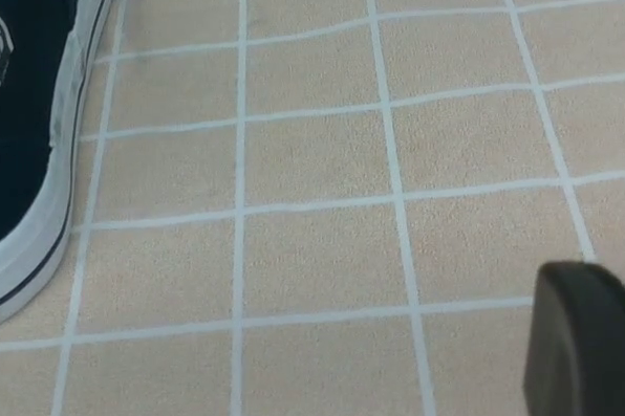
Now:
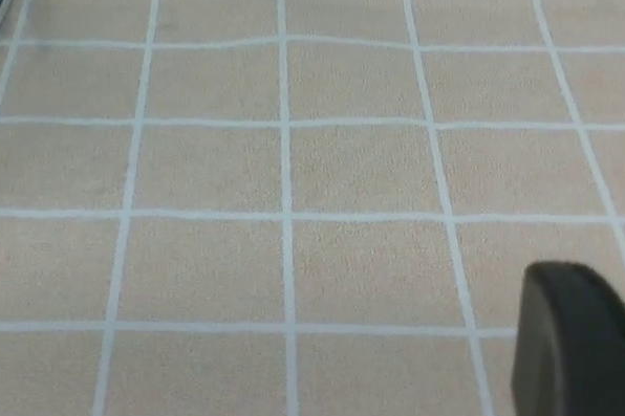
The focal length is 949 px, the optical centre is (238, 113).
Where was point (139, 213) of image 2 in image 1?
[252, 210]
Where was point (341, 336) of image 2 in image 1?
[467, 312]
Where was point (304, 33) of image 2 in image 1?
[395, 9]
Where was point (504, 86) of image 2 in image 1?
[610, 37]
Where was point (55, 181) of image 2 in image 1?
[168, 188]
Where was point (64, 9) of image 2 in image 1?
[157, 19]
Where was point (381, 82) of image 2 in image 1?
[479, 49]
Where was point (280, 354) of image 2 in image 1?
[408, 336]
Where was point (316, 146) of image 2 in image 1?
[420, 123]
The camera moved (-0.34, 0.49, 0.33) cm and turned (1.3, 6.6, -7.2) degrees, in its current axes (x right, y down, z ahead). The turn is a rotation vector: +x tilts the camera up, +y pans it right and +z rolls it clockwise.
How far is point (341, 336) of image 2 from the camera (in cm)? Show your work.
Same point in image 1: (467, 312)
Lens distortion: small
Without the rotation = (467, 312) rotated by (-1.3, -6.6, 7.2) degrees = (328, 351)
Disparity in y = 351 - 336 = 15 px
Pixels from centre = 351 - 113 = 238 px
Depth = (focal length * move down - pixels from centre * move ahead) / disparity = (949 * 0.49 - 238 * 0.33) / 15 = (465.01 - 78.54) / 15 = 386.47 / 15 = 25.8 cm
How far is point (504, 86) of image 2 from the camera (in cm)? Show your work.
Same point in image 1: (610, 37)
Lens distortion: small
Without the rotation = (610, 37) rotated by (-1.3, -6.6, 7.2) degrees = (494, 100)
Disparity in y = 100 - 86 = 14 px
Pixels from centre = 100 - 113 = -13 px
Depth = (focal length * move down - pixels from centre * move ahead) / disparity = (949 * 0.49 - (-13) * 0.33) / 14 = (465.01 - (-4.29)) / 14 = 469.3 / 14 = 33.5 cm
